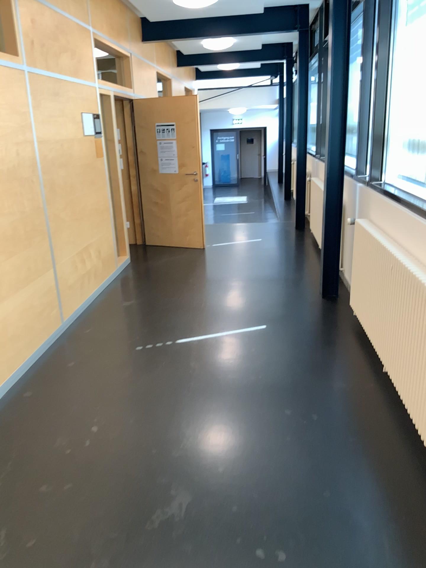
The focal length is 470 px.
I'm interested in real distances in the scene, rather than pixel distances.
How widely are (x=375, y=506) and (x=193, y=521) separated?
31.2 inches

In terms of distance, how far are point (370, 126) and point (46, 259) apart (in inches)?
119

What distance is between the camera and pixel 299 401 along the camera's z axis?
2.85 metres

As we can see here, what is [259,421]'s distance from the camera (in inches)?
105

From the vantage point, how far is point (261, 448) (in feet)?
8.05

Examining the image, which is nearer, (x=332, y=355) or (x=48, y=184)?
(x=332, y=355)

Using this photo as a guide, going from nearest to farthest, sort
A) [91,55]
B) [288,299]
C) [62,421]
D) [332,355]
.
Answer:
1. [62,421]
2. [332,355]
3. [288,299]
4. [91,55]

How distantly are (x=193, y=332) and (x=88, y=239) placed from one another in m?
1.58

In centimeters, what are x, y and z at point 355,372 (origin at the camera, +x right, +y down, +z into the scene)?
(94, 63, 313)

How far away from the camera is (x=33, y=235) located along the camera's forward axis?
348 cm

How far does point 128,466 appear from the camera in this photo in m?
2.37

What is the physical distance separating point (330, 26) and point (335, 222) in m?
1.69

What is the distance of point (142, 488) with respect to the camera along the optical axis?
7.27 ft

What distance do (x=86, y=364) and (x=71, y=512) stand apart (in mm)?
1420

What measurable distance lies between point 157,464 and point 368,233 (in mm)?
2186

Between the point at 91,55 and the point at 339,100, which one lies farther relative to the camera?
the point at 91,55

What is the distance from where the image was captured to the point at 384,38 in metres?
3.97

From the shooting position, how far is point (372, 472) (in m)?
2.25

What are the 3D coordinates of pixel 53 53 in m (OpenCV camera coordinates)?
(-1.31, -1.86, 3.92)

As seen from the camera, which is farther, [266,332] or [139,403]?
[266,332]

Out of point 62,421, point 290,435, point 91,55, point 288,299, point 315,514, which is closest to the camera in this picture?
point 315,514

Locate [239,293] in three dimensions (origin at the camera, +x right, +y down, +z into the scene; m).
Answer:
(0.27, 0.15, 4.70)

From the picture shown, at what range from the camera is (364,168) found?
441 cm
